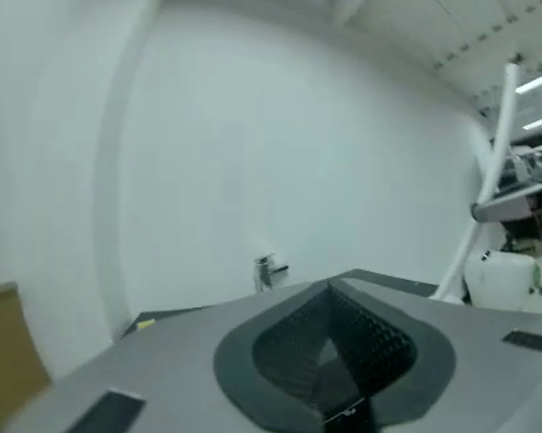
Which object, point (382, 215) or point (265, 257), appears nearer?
point (265, 257)

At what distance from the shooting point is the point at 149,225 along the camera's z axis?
33.58 inches

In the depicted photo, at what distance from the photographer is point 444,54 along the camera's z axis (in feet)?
4.106

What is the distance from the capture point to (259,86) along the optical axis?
37.85 inches

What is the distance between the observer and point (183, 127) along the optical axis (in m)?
0.876

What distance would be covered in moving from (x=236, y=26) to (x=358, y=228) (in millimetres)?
1466

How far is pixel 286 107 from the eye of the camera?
100.0 cm

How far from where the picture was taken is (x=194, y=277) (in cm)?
89.9

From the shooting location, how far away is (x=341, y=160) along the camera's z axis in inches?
42.74

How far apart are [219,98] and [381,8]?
6.003ft

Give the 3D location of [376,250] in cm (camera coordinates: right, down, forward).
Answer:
(65.4, 23.9, 114.3)

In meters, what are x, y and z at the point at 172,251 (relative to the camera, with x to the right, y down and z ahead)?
(-0.432, 0.159, 0.878)

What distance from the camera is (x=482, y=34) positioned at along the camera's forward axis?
0.778 meters

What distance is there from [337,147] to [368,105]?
1.617 ft

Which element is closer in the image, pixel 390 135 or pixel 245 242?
pixel 245 242

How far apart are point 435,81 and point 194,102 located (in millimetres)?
2616

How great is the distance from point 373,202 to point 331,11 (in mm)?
1706

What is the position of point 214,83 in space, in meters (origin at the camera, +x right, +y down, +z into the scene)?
(-0.330, -0.665, 0.901)

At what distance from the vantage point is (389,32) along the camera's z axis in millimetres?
1238

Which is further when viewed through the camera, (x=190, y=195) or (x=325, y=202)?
(x=325, y=202)

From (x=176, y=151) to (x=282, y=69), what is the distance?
0.756m
